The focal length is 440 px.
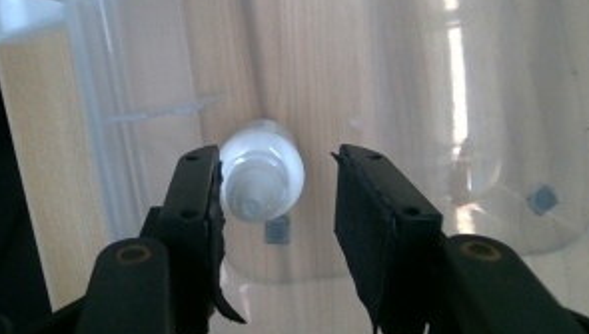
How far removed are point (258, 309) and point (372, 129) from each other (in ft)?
0.332

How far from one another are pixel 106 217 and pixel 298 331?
0.354ft

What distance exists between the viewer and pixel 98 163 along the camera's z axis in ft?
0.629

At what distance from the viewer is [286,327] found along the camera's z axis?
216 millimetres

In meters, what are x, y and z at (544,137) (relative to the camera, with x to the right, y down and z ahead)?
(0.108, -0.013, 0.202)

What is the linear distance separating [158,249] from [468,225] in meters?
0.173

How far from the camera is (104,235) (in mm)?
200

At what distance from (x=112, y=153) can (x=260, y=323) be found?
0.108 m

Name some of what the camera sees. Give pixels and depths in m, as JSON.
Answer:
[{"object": "small white bottle", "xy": [260, 181], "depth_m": 0.128}]

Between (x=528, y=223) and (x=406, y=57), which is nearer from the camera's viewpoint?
(x=406, y=57)

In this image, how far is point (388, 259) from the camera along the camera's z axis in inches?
3.00

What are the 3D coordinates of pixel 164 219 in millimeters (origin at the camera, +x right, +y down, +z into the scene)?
(-22, 9, 73)

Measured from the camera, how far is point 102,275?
2.46 inches

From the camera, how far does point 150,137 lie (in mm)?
191

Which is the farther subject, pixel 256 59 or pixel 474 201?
pixel 474 201

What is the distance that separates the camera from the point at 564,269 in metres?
0.217

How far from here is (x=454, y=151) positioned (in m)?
0.201

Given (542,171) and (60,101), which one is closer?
(60,101)
